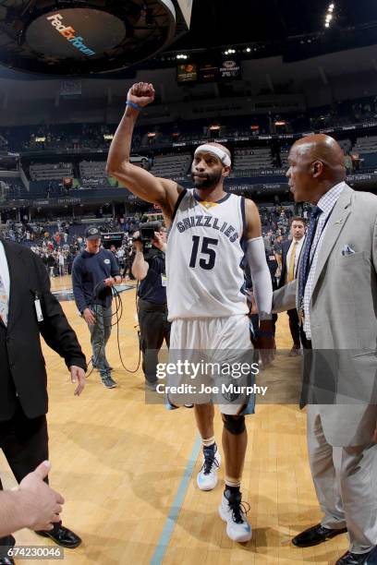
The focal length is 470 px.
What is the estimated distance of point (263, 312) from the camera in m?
2.89

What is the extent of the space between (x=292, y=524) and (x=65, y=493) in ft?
5.15

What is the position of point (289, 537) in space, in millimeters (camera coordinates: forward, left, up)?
(2713, -587, -1483)

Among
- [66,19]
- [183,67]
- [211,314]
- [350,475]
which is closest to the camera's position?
[350,475]

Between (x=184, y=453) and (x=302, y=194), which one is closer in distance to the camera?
(x=302, y=194)

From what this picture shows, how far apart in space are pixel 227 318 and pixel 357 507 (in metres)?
1.19

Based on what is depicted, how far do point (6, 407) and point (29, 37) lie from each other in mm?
4803

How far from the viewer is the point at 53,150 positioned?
3881cm

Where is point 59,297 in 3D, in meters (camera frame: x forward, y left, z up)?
(15.36, 4.24, -0.50)

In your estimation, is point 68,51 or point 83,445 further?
point 68,51

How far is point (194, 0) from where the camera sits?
84.8 ft

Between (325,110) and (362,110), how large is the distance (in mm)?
2954

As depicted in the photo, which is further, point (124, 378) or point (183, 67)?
point (183, 67)

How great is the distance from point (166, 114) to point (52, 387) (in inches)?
1531

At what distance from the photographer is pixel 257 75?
37.6m

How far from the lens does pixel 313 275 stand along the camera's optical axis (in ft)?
7.64

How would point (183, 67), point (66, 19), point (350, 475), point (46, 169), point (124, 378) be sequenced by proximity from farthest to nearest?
point (46, 169) → point (183, 67) → point (124, 378) → point (66, 19) → point (350, 475)

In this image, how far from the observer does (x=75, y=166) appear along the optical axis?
136ft

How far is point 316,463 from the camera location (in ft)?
8.65

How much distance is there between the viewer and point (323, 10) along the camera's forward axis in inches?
1153

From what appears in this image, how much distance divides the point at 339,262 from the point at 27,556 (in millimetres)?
2362

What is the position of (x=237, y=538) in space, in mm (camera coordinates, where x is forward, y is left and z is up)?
(2672, -277, -1466)

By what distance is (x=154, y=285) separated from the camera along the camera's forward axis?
552 cm
